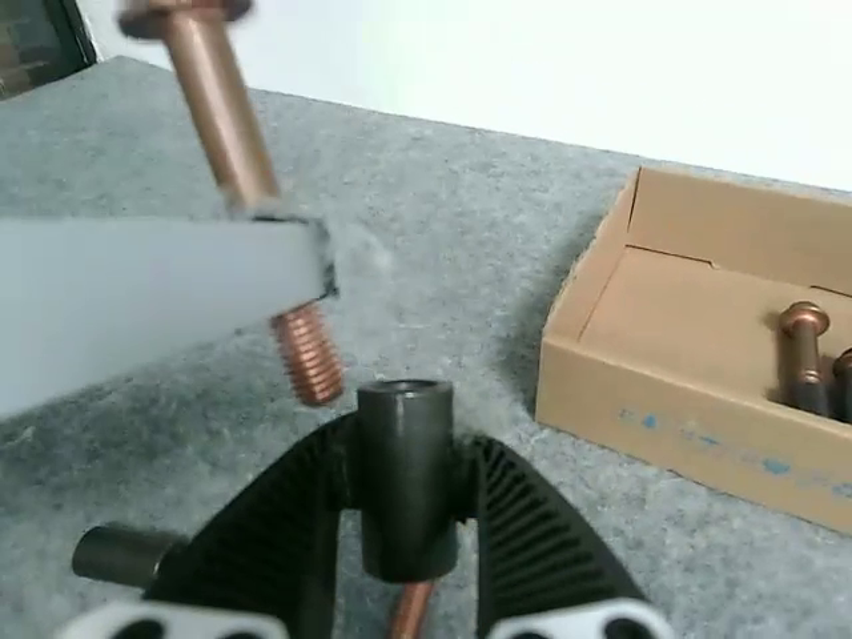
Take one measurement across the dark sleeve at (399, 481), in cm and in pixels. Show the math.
True span ~ 1.7 cm
Endpoints: (363, 482), (453, 480)
Span in pixels = sqrt((453 - 363)**2 + (482 - 480)**2) = 90 px
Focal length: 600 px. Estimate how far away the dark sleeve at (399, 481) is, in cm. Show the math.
Distance = focal length * true span / span in pixels = 600 * 1.7 / 90 = 11.3 cm
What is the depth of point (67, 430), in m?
0.275
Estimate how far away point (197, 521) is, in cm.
23.8
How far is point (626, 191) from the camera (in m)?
0.324
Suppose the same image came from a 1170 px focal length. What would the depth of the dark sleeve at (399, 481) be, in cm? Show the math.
Distance = focal length * true span / span in pixels = 1170 * 1.7 / 90 = 22.1 cm
